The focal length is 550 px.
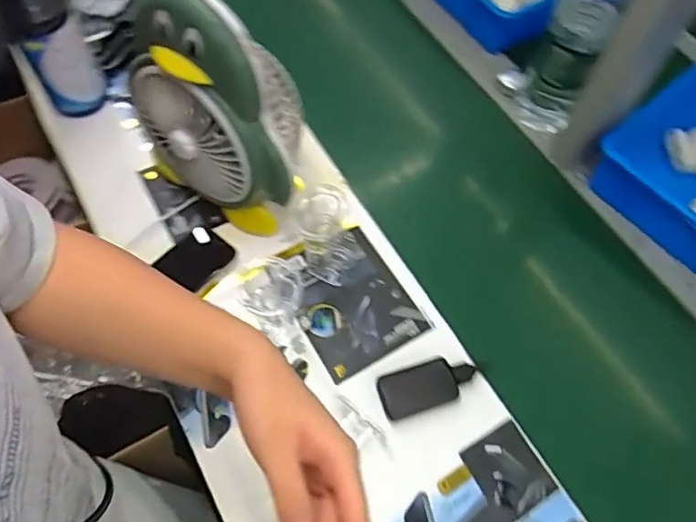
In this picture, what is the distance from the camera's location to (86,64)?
0.81m

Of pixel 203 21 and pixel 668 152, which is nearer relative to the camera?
pixel 203 21

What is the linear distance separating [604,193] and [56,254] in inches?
27.80

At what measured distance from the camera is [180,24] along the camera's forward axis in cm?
55.2

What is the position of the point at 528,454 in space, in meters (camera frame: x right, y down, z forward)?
(0.207, 0.222, 0.621)

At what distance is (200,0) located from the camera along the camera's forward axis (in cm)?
53.5

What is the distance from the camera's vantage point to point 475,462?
0.62 m

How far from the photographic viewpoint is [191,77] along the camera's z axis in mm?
582

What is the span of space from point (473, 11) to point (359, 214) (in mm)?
435

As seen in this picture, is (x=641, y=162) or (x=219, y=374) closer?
(x=219, y=374)

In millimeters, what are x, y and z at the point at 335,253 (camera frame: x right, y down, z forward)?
(-16, -9, 714)

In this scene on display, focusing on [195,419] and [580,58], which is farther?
[580,58]

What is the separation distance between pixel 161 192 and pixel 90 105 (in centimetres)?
18.2

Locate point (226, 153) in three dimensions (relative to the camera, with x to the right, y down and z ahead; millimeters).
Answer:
(-140, -124, 636)

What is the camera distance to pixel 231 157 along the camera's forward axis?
25.07 inches

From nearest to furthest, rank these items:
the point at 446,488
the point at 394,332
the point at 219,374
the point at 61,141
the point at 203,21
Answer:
the point at 219,374
the point at 203,21
the point at 446,488
the point at 394,332
the point at 61,141

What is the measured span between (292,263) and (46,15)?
445 millimetres

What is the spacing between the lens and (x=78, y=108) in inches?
32.00

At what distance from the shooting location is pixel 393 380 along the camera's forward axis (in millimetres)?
644

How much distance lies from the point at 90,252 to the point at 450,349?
425mm

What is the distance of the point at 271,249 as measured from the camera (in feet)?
2.41

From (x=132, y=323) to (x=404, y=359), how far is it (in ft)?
1.19

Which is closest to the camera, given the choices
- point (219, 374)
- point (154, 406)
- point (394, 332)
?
point (219, 374)
